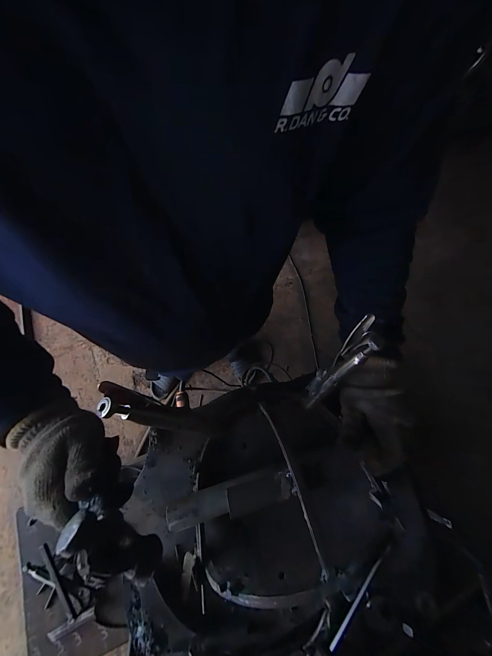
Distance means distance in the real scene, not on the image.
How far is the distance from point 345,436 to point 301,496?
0.128 meters

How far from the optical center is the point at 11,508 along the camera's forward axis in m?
1.004

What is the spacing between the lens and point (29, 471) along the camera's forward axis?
22.2 cm

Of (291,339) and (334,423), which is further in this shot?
(291,339)

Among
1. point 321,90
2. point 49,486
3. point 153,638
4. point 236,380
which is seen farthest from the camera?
point 236,380

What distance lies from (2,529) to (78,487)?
1327 mm

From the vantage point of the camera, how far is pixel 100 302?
20.1 centimetres

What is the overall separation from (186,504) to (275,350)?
99.9 centimetres

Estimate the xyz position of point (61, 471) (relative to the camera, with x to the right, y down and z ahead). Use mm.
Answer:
(-157, 122, 219)

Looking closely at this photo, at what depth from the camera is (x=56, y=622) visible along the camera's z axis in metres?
0.528

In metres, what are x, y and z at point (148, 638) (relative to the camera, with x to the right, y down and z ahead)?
(-0.114, 0.363, 0.302)

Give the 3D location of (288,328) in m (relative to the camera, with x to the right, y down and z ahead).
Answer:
(0.214, 0.002, 1.306)

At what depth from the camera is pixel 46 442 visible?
229 mm

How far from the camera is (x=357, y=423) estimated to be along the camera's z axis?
13.49 inches

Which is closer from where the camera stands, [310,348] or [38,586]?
[38,586]

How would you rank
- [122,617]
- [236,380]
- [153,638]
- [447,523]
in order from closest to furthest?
[153,638], [447,523], [122,617], [236,380]

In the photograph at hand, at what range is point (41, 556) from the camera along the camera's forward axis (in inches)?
21.01

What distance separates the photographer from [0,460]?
106.9cm

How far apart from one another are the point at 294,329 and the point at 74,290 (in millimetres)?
1177

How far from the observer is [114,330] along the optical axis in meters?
0.231

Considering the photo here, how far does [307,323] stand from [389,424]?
100.2cm

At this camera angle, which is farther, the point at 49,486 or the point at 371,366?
the point at 371,366

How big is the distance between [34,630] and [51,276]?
790 millimetres
